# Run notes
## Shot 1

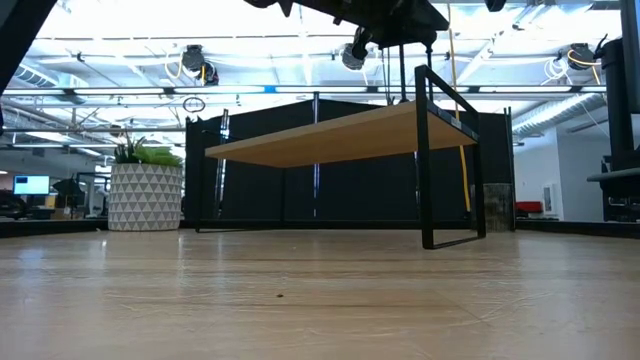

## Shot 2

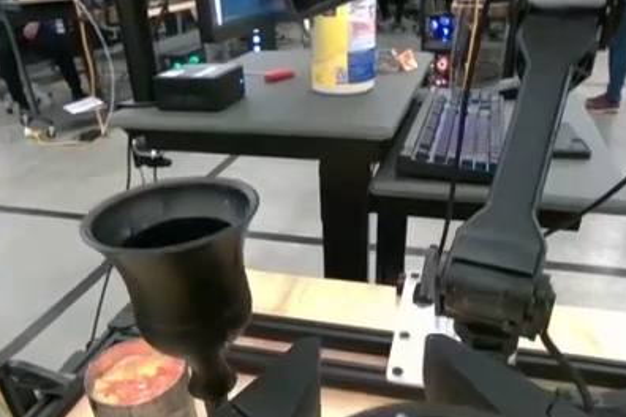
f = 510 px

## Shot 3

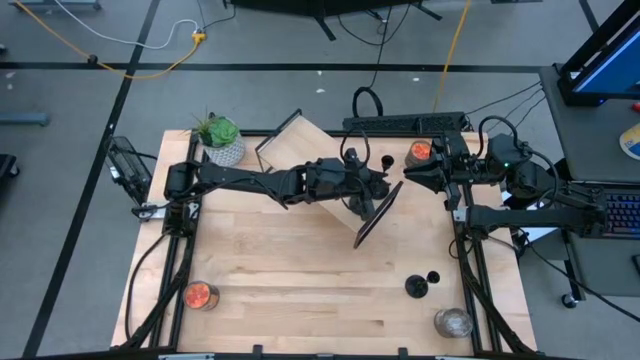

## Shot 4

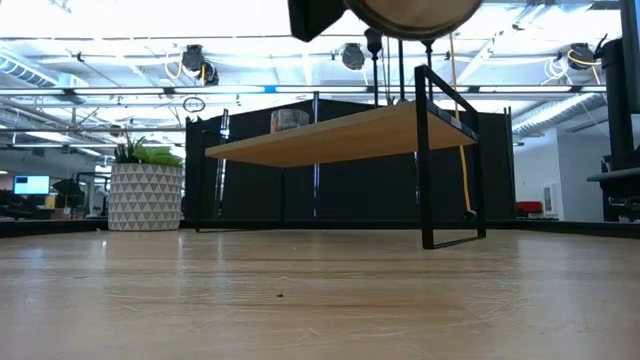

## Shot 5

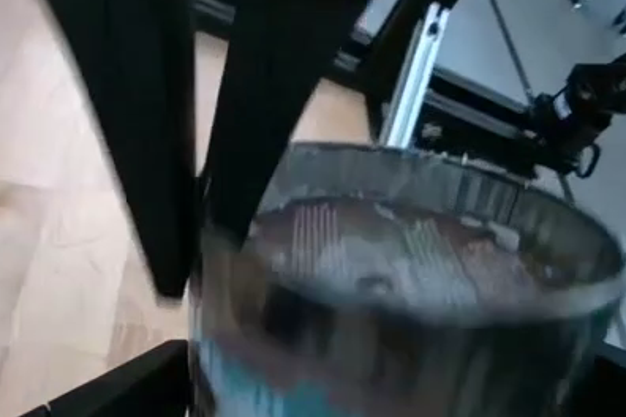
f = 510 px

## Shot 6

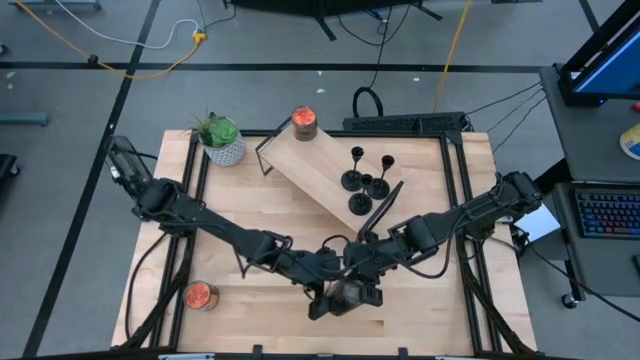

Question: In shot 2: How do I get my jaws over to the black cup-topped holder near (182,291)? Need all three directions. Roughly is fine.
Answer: left by 34 mm; up by 20 mm; back by 13 mm

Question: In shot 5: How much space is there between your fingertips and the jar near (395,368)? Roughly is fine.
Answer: 49 mm

